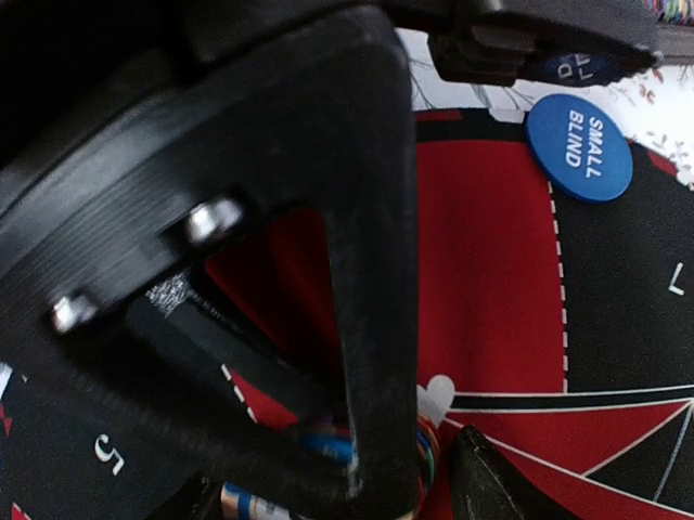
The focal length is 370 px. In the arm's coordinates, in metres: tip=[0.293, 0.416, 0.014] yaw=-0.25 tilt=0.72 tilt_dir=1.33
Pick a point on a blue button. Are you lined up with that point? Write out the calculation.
Blue button: at (579, 146)
Where the gripper would land if lowered straight down: (353, 446)
Gap right in the image ≈ 0.089 m
Gap up in the image ≈ 0.096 m
Image right, in the arm's axes = (cos(yaw), sin(yaw)) = (cos(-0.25), sin(-0.25)) = (0.969, -0.247)
Image up, in the arm's axes = (-sin(yaw), cos(yaw)) = (0.247, 0.969)
Move = gap right × image right + gap up × image up = 0.089 × (0.969, -0.247) + 0.096 × (0.247, 0.969) = (0.110, 0.071) m
Target = tip + move = (0.293, 0.416) + (0.110, 0.071) = (0.403, 0.487) m
Distance to move = √(0.110² + 0.071²) = 0.131 m
Lined up (within 0.02 m)? 0.131 ≥ 0.02, so no
